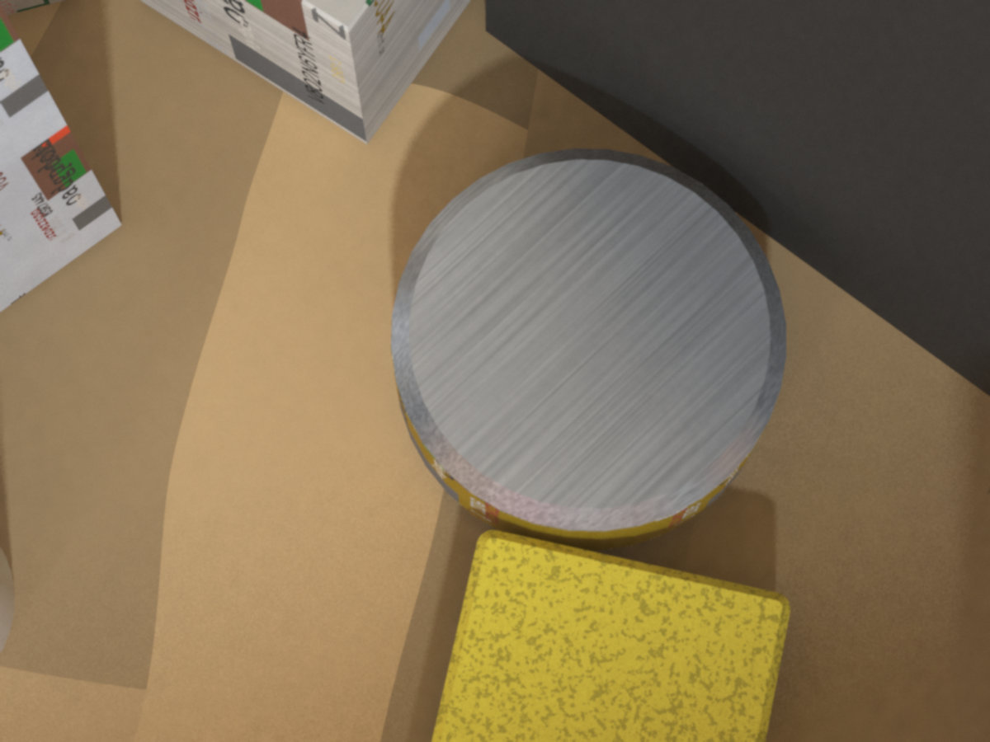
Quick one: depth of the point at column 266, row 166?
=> Close to 50 cm.
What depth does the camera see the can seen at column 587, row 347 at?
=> 46 cm or so.
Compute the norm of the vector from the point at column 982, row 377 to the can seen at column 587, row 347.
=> They're about 9 cm apart.
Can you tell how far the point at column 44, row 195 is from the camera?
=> Estimated at 46 cm.
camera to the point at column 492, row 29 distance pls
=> About 51 cm.
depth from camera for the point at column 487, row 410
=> Around 45 cm.
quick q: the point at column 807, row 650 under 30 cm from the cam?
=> No
